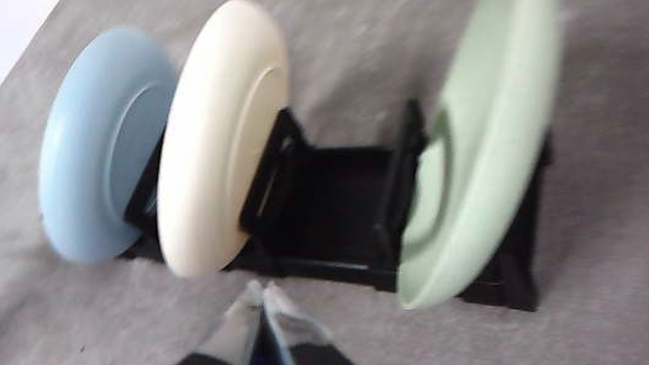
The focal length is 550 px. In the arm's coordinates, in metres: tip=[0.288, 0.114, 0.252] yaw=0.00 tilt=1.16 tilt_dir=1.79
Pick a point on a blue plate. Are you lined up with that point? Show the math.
Blue plate: pixel (110, 110)
Going straight down, the gripper lands: below the picture
Offset right in the picture ≈ -0.163 m
Offset up in the picture ≈ 0.246 m
Picture right, in the arm's axes = (cos(yaw), sin(yaw)) = (cos(0.00), sin(0.00)) = (1.000, 0.000)
Picture up, in the arm's axes = (-sin(yaw), cos(yaw)) = (0.000, 1.000)
Move = offset right · picture right + offset up · picture up = -0.163 · (1.000, 0.000) + 0.246 · (0.000, 1.000) = (-0.163, 0.246) m
New position = tip + move = (0.288, 0.114) + (-0.163, 0.246) = (0.125, 0.360) m
Length of the move = √((-0.163)² + 0.246²) = 0.295 m
Lined up (within 0.02 m)? 0.295 ≥ 0.02, so no
